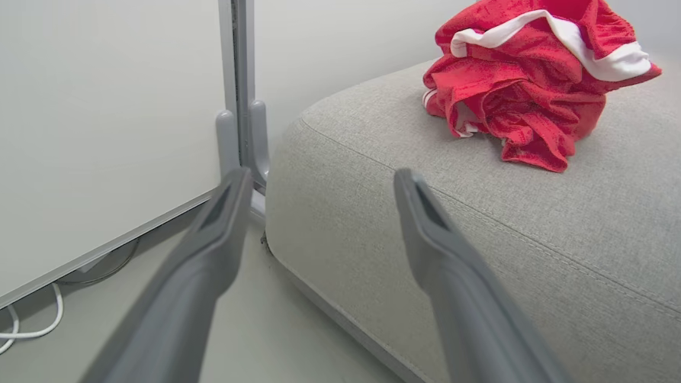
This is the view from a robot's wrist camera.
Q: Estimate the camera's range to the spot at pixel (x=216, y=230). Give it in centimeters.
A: 8.1 cm
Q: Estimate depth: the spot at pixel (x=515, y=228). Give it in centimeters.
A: 33.2 cm
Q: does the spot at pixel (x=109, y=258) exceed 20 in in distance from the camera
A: yes
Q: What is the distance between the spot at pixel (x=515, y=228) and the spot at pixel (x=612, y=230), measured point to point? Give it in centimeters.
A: 7.6 cm
